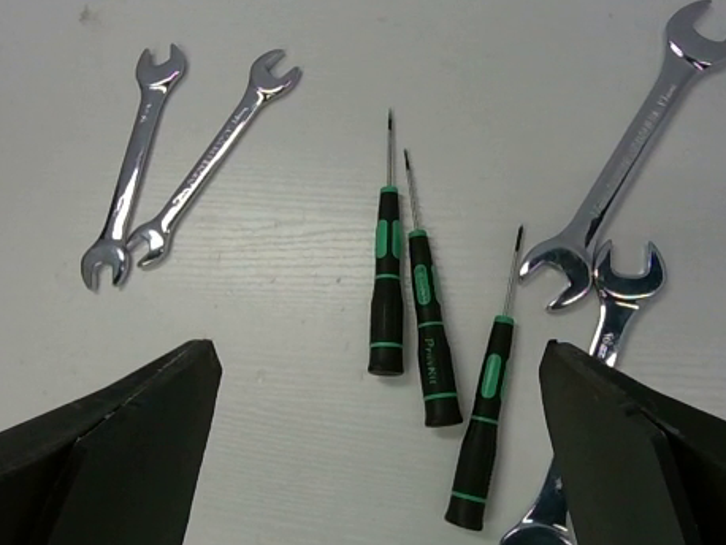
Q1. how far from the black-green screwdriver at pixel (385, 306) are the gripper tips right now
(A) 0.153 meters
(B) 0.219 meters
A1. A

Q2. To get my fingers lined up with the large silver wrench at pixel (265, 87), which way and how far do I move sideways?
(A) left by 0.065 meters
(B) right by 0.065 meters
A2. A

Q3. fingertips to the long silver wrench at pixel (156, 80) under 0.47 meters?
(A) Yes
(B) No
A3. A

Q4. Say the depth of the large silver wrench at pixel (265, 87).
(A) 0.205 meters
(B) 0.361 meters
A4. B

